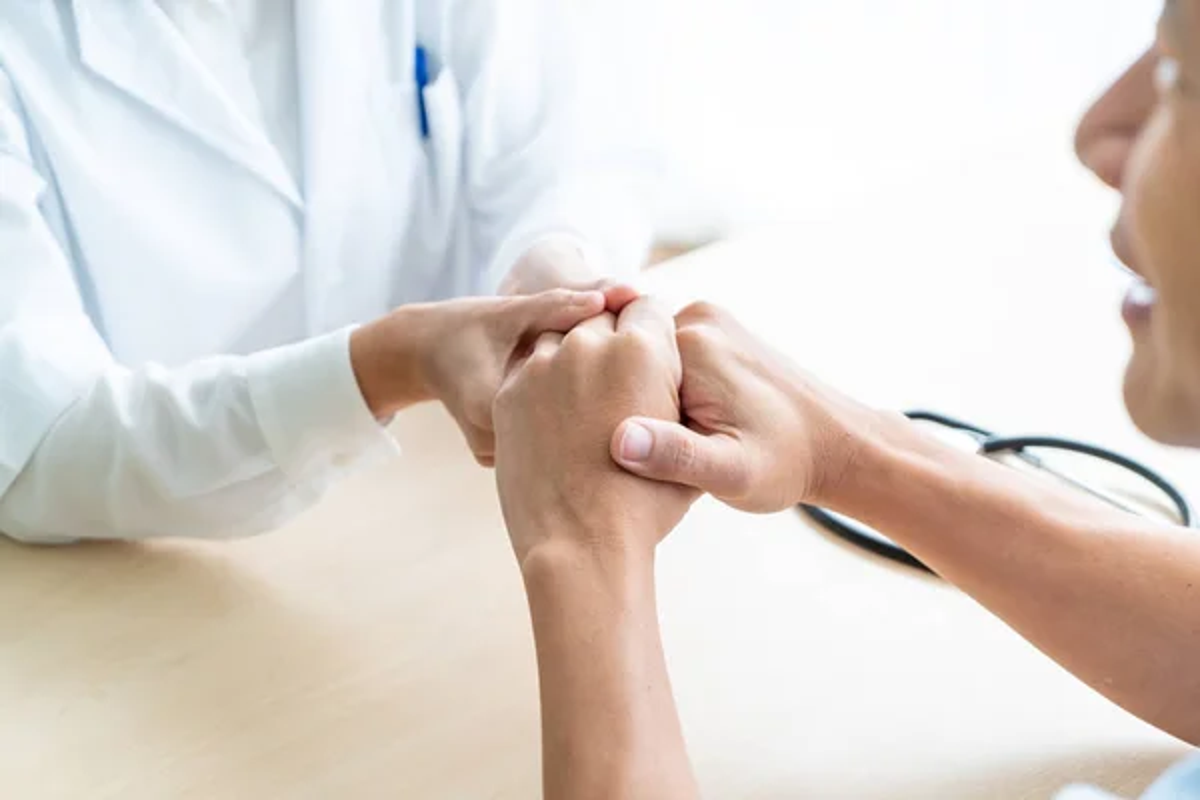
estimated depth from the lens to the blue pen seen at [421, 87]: 142 centimetres
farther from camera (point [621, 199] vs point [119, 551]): point [621, 199]
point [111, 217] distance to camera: 129 centimetres
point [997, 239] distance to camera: 155 centimetres
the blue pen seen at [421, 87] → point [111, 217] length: 25 centimetres
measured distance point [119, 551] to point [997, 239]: 74 centimetres
